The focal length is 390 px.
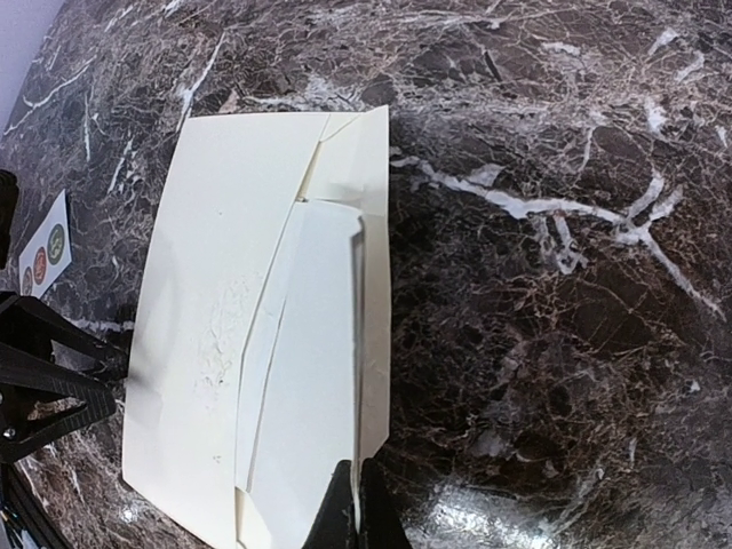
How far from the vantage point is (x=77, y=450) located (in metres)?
0.216

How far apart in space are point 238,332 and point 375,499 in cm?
10.8

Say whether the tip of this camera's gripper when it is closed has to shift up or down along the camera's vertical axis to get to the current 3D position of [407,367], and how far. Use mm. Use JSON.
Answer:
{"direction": "up", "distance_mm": 19}

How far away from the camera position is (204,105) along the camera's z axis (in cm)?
19.7

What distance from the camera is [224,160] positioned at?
182mm

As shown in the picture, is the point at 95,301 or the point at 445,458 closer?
the point at 445,458

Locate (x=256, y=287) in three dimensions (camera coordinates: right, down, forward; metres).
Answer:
(-0.042, 0.005, 0.162)

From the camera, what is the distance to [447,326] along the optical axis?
0.134 m

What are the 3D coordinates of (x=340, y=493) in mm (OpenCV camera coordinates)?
(-3, 46, 75)

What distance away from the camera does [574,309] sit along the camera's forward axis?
118mm

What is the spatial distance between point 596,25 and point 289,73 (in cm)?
14.5

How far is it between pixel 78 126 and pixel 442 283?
327mm

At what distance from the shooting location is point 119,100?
9.44 inches

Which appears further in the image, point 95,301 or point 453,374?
point 95,301

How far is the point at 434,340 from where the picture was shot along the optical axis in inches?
5.32

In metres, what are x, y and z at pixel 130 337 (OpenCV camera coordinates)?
(-0.128, 0.036, 0.197)

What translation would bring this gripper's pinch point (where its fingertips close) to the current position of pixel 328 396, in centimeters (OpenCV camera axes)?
(-1.0, -0.7, 4.6)

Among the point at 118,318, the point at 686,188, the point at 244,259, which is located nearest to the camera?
the point at 686,188

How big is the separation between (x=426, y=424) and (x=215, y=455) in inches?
3.94

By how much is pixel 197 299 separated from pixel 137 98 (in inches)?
6.47

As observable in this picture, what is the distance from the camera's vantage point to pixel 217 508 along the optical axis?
0.525 ft

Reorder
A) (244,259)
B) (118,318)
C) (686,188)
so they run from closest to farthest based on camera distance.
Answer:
1. (686,188)
2. (244,259)
3. (118,318)

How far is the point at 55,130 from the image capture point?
0.943 ft

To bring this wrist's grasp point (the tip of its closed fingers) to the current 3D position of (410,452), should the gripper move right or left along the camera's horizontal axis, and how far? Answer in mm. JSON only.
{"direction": "right", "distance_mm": 20}

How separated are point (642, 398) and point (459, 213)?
0.308ft

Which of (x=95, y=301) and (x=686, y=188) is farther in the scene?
(x=95, y=301)

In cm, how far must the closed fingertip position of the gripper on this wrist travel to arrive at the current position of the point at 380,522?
2.9
